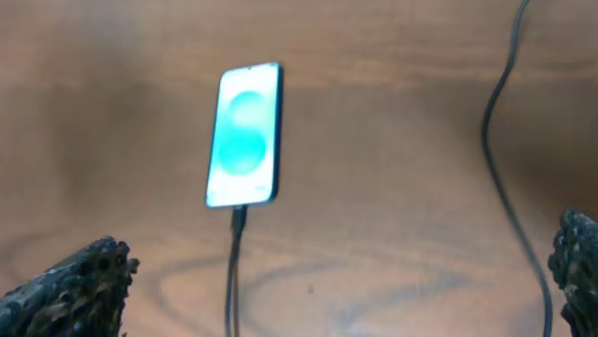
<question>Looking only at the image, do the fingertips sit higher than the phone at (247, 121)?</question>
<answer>No.</answer>
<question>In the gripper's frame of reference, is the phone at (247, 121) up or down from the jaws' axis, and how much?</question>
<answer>Down: 13.5 cm.</answer>
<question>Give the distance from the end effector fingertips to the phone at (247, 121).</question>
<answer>37.7 cm.</answer>
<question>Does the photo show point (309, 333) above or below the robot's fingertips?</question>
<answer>Below.</answer>
